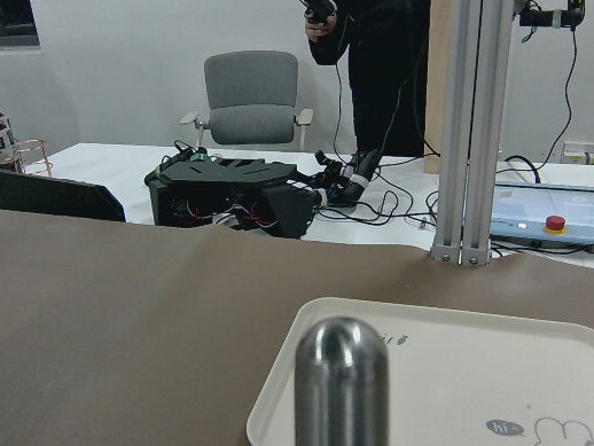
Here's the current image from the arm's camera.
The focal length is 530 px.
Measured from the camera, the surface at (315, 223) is 105.2 cm away.
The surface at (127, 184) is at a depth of 130.0 cm.
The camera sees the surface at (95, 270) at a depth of 71.0 cm.
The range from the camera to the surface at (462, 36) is 55.0 cm.
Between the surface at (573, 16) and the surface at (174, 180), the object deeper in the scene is the surface at (573, 16).
